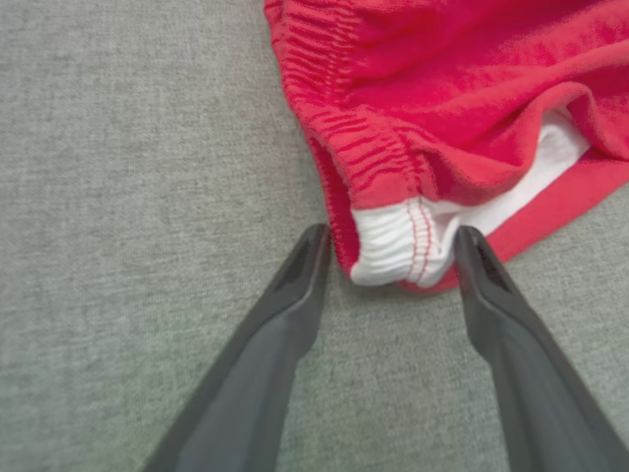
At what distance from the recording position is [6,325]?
0.319ft

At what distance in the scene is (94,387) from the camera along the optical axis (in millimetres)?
94

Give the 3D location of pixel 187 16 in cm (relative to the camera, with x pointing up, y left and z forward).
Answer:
(7.8, 4.5, 14.4)

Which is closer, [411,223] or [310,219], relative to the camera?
[411,223]

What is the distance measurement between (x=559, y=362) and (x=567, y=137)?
92 millimetres

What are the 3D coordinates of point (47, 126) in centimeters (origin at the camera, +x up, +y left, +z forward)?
(3.1, 7.3, 11.8)

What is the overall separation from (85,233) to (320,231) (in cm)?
5.8

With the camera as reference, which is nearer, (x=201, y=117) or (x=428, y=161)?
(x=428, y=161)

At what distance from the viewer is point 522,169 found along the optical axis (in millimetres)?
92

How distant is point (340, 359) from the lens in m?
0.099

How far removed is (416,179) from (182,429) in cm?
6.3

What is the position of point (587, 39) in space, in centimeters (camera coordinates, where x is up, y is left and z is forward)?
(7.5, -10.3, 13.0)

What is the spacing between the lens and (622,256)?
115 millimetres

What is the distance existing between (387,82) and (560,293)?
84 millimetres

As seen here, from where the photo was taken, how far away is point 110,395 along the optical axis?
0.093 metres

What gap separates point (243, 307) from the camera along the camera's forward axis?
0.102 meters

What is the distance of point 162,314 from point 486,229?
3.50 inches

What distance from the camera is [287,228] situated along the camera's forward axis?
0.110m

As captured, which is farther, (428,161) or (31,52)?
(31,52)

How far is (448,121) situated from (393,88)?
0.023 meters

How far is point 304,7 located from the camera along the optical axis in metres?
0.102
